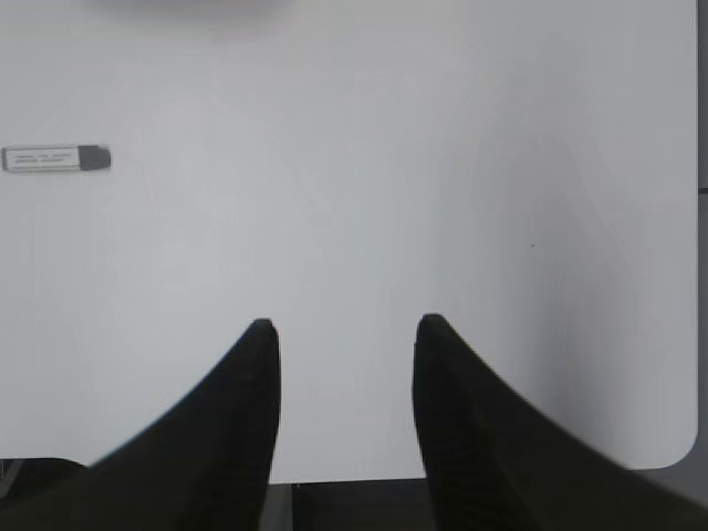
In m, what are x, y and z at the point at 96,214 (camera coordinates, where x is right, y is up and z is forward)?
(-0.167, 0.020, 0.353)

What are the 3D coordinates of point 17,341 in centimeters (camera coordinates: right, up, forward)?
(-22.2, -6.3, 35.8)

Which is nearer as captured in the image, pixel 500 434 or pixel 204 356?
pixel 500 434

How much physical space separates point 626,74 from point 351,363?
26.2 centimetres

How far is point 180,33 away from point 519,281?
0.27 meters

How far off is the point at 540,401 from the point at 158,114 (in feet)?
1.03

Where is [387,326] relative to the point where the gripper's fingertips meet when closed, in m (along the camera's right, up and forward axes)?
(0.022, -0.030, 0.243)

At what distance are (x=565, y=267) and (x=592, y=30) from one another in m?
0.15

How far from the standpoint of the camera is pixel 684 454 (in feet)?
1.25

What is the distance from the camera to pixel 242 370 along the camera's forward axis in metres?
0.09

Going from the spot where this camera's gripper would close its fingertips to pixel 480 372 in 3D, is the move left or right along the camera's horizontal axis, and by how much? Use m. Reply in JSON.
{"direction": "right", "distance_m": 0.022}

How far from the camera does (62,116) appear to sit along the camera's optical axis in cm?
34.7

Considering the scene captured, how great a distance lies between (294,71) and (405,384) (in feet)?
0.72

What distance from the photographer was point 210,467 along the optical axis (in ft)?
0.22

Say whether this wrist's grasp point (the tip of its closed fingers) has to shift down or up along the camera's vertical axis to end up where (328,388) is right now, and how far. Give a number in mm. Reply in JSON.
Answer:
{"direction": "down", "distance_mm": 72}

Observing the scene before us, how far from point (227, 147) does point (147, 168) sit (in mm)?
53

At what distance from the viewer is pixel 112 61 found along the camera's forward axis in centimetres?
34.5

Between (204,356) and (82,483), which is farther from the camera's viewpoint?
(204,356)

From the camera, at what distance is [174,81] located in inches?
13.66

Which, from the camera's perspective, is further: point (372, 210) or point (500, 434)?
point (372, 210)

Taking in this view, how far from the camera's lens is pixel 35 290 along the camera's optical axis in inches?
14.00

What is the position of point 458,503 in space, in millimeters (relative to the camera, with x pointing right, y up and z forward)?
(16, -41, 86)

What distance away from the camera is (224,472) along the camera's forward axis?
0.07 metres

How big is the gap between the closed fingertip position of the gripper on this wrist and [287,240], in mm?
242

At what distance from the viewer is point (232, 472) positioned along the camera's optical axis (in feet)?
0.25
